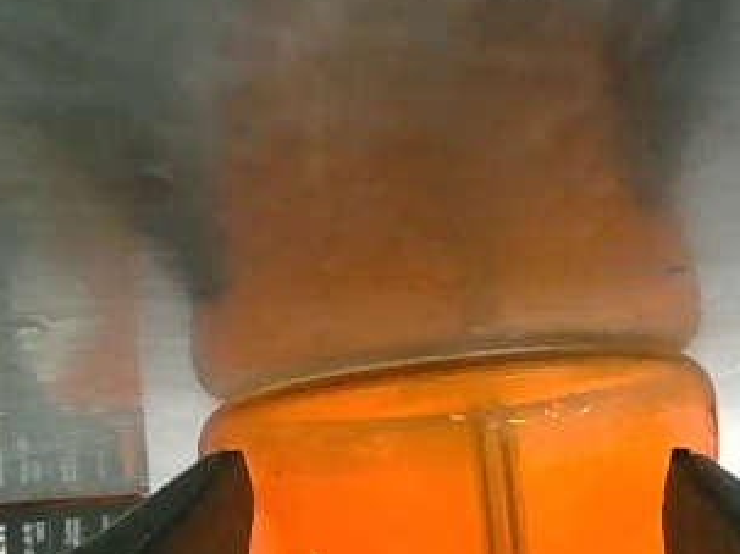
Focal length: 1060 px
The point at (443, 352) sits 150 mm from the camera.
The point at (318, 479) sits 141 mm from the camera.
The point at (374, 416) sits 142 mm from the camera.
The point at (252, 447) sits 149 mm from the camera.
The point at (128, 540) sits 105 mm from the camera.
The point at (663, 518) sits 136 mm from the camera.
